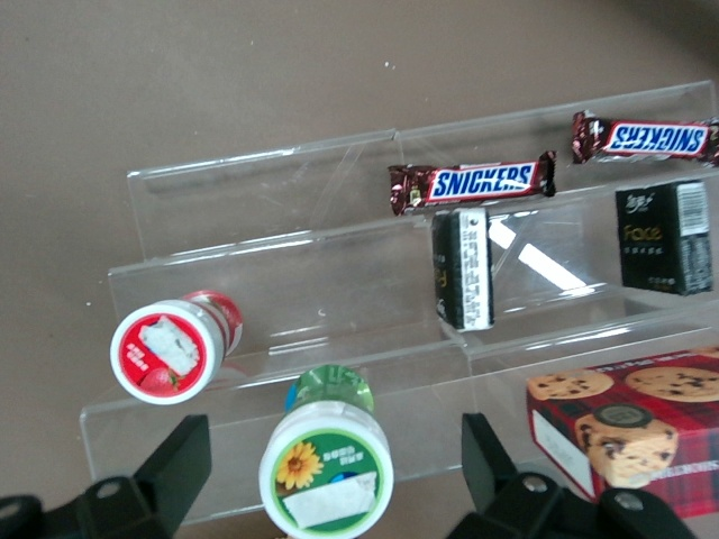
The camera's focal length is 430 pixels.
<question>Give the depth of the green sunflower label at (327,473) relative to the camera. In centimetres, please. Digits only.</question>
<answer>17.3</answer>
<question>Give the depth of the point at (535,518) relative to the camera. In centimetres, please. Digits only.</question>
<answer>8.4</answer>
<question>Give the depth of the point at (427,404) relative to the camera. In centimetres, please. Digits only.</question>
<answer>26.6</answer>
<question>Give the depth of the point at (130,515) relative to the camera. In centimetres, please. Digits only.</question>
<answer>8.7</answer>
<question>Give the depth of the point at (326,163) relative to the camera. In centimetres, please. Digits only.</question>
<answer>39.6</answer>
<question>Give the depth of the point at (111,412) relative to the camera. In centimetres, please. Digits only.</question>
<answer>24.8</answer>
